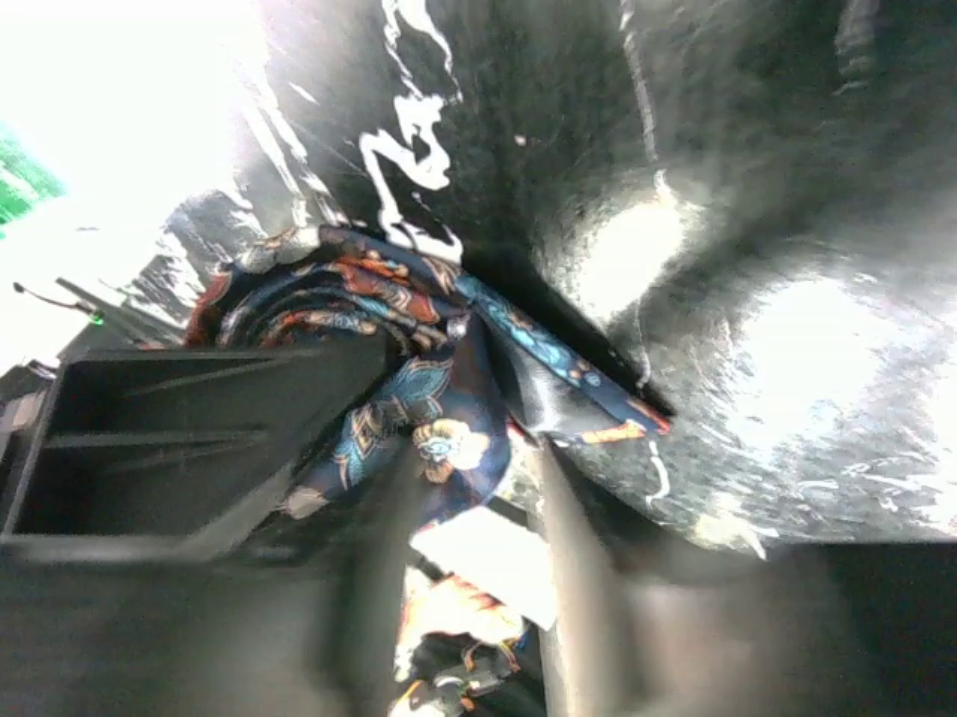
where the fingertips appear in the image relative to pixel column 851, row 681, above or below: above
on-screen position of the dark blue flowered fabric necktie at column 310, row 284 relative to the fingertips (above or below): above
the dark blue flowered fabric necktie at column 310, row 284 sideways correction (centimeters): 4.6 left
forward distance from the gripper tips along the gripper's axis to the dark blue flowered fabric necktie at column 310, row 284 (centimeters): 3.8
